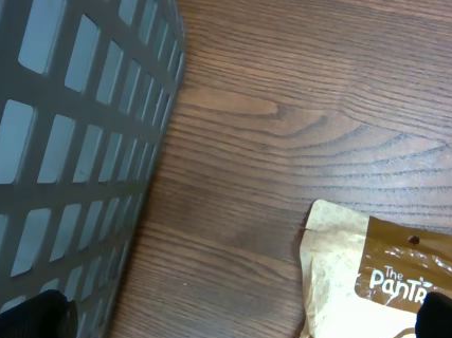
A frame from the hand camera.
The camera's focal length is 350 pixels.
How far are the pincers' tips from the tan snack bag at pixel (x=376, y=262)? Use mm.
around 177 mm

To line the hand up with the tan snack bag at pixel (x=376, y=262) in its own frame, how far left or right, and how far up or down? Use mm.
right by 99 mm / down by 79 mm

